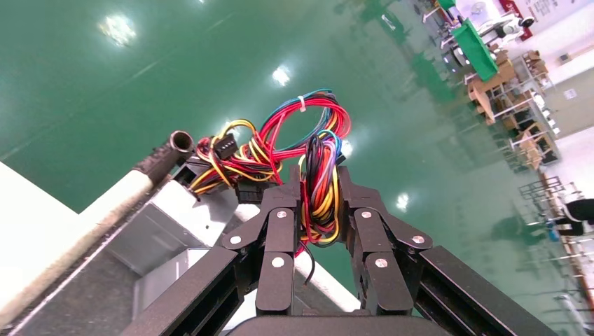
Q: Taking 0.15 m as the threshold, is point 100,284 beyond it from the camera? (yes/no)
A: yes
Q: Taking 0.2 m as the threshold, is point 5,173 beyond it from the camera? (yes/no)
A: yes
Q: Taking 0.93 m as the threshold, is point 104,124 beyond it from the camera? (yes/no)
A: yes
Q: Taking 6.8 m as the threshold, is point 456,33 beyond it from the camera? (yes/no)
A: no
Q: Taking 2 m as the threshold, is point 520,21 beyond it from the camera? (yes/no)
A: yes
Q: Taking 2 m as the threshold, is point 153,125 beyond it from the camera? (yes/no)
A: no
